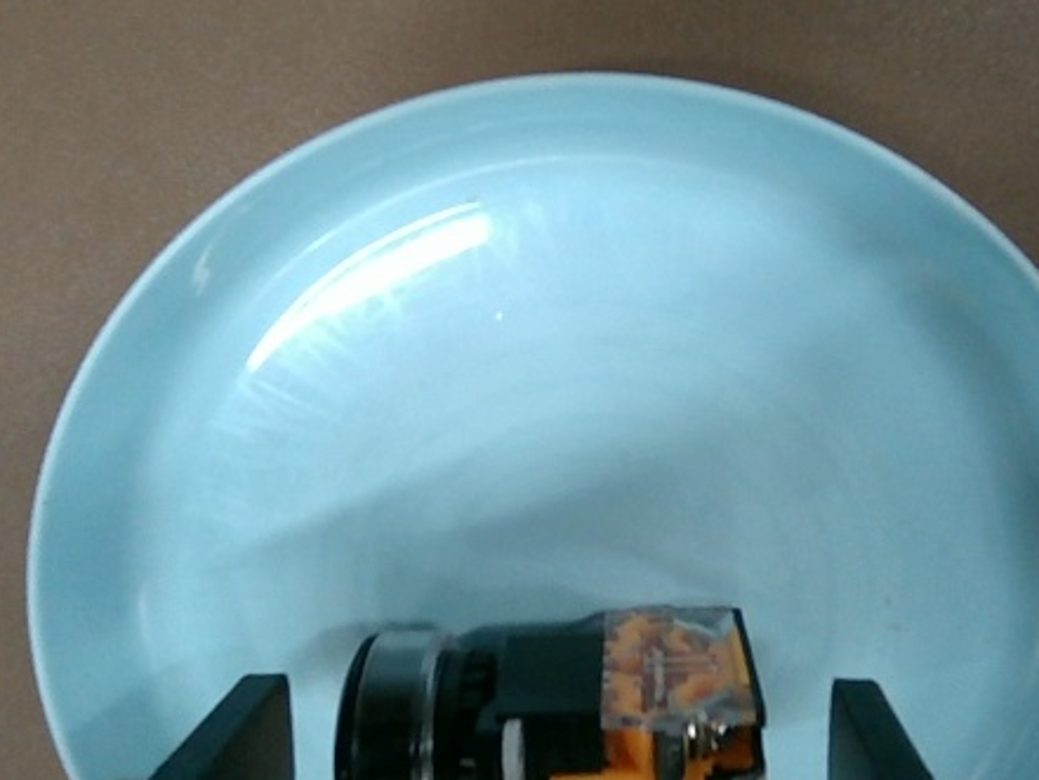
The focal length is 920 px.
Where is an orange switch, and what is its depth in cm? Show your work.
Pixel: (554, 748)
Edge pixels: (334, 750), (761, 739)
Size in pixels = √((761 - 334)² + (750 - 739)²) = 427 px
Actual size ≈ 6.6 cm
Depth = focal length × actual size / size in pixels = 920 × 6.6 / 427 = 14.2 cm
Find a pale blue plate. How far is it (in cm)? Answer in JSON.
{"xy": [564, 326], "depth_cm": 14.9}
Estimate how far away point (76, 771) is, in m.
0.15
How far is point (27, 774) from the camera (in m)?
0.18
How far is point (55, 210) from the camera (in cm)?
15.2
